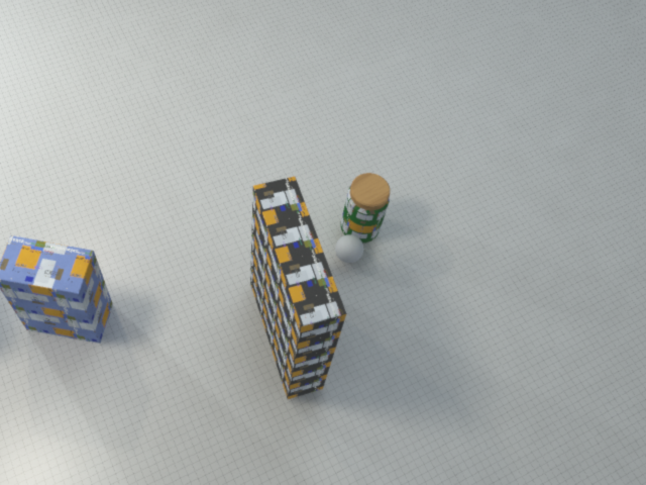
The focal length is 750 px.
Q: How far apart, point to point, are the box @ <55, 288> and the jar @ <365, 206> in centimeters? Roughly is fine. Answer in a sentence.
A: My estimate is 43 centimeters.
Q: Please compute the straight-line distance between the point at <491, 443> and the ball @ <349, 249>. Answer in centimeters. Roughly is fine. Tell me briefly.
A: Just about 34 centimeters.
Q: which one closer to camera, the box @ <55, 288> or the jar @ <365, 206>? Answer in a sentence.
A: The box is in front.
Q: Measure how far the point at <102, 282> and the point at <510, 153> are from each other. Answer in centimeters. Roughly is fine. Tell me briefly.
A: ~70 centimeters
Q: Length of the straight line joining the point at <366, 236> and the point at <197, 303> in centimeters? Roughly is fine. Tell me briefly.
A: About 27 centimeters, straight-line.
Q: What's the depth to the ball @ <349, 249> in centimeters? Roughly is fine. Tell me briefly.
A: 111 centimeters.
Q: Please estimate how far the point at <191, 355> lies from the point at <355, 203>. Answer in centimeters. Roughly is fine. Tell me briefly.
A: Around 32 centimeters.
